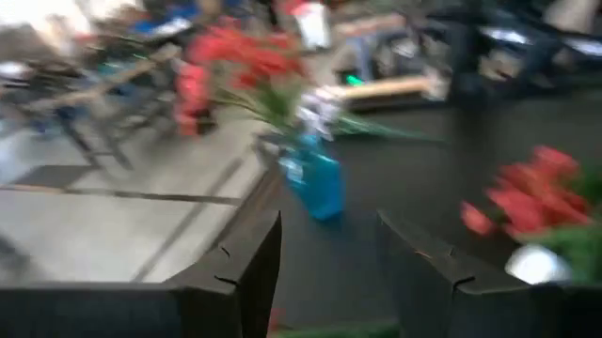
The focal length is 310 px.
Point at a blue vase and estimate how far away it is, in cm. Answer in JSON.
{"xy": [310, 168], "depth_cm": 44.1}
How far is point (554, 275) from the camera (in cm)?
28.9
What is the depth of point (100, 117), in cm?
327.6
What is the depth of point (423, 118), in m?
0.631
